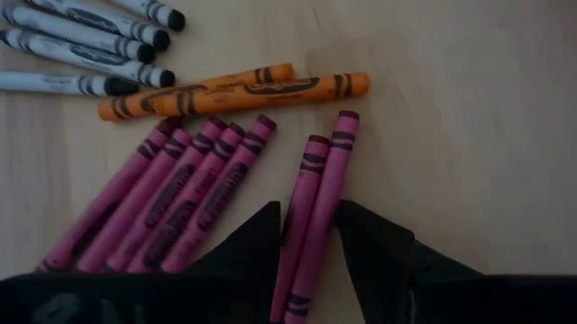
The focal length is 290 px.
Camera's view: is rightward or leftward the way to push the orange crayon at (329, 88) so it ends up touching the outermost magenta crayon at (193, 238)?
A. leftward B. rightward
A
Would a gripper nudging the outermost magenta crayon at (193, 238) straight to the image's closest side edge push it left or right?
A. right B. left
B
